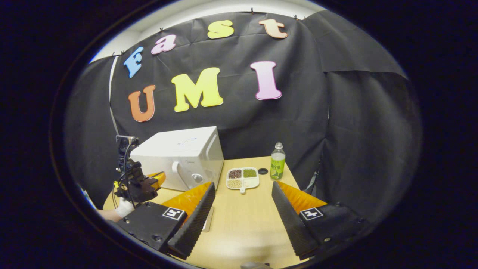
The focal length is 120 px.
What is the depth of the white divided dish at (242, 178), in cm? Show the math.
Physical size ≈ 16.3 cm
Edge pixels: (225, 181), (259, 179)
Size in pixels = √((259 − 225)² + (181 − 179)²) = 34 px
Depth = focal length × physical size / size in pixels = 120 × 16.3 / 34 = 57.5 cm
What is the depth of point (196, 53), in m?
0.615
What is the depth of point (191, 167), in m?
0.397
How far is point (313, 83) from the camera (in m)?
0.623
